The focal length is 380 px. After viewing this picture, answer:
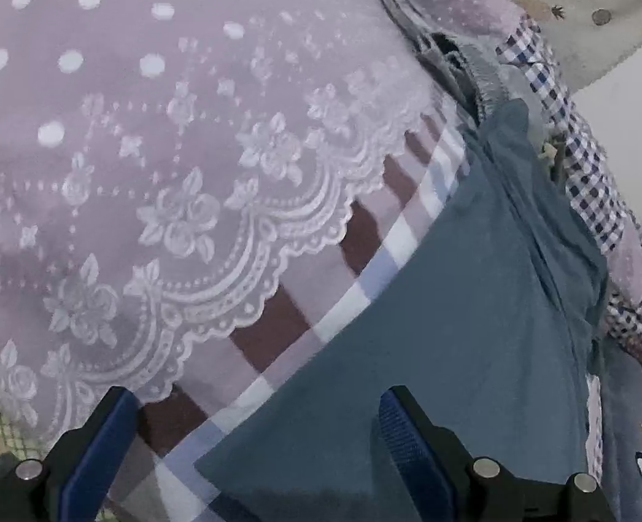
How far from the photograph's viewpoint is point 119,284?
100mm

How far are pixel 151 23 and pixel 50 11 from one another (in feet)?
0.135

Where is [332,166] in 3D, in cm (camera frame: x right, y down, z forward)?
(0.5, -3.7, 14.5)

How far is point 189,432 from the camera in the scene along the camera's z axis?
4.35 inches

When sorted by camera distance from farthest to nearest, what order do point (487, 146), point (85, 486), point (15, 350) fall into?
point (487, 146)
point (15, 350)
point (85, 486)

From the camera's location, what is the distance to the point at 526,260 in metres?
0.298

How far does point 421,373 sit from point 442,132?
182mm

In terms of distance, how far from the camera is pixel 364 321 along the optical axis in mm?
139

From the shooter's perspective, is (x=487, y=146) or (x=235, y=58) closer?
(x=235, y=58)

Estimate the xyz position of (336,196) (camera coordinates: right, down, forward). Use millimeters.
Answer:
(6, -24, 142)

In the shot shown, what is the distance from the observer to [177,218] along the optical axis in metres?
0.109

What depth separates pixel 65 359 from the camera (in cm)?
9.3

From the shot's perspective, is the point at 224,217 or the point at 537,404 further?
the point at 537,404

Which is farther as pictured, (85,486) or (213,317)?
(213,317)

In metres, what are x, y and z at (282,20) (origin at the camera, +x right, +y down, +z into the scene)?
(-0.013, -0.117, 0.156)

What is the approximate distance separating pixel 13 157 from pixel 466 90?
55.5cm

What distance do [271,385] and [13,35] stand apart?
0.160 meters

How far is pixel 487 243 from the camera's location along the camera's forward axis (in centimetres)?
23.7

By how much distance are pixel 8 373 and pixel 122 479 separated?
5.3cm

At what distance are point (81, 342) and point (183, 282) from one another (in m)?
0.037

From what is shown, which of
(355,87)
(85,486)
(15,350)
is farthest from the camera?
(355,87)

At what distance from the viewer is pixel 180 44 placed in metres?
0.117

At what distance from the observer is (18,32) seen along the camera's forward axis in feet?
0.277
